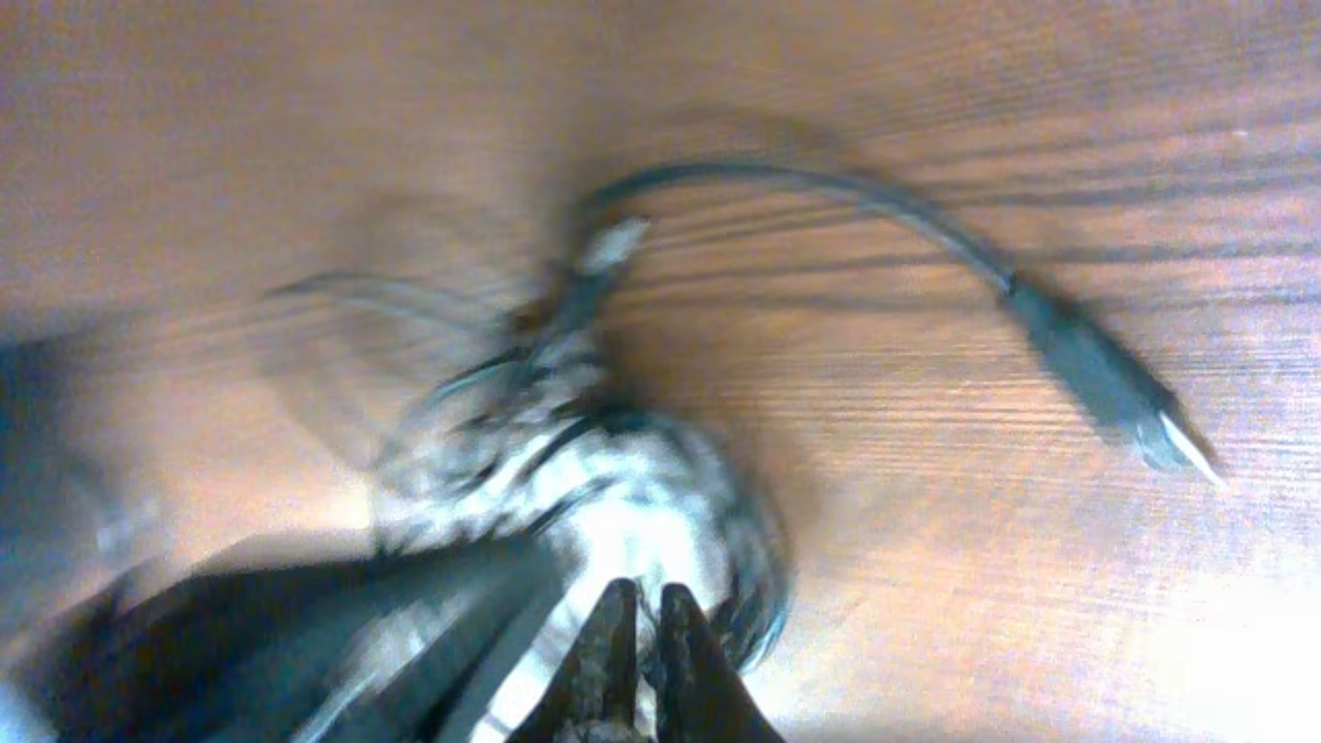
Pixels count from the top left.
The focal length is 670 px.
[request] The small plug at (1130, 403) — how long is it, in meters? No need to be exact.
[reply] 0.05 meters
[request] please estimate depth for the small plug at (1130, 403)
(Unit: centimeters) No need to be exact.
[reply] 13 centimeters
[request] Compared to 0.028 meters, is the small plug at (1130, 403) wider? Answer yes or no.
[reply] no
